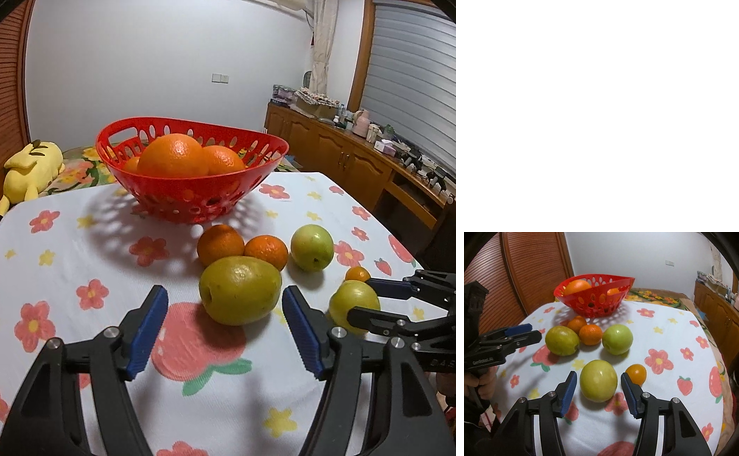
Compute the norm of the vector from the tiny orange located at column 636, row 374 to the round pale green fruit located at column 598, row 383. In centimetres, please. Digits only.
5.4
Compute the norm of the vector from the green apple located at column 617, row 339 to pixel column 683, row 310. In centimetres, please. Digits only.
31.2
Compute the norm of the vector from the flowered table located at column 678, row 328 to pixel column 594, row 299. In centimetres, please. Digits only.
22.1
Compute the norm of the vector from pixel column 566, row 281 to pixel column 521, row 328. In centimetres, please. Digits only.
24.9
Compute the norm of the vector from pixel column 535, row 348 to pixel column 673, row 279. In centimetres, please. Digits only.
227.6
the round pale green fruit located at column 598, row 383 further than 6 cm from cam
yes
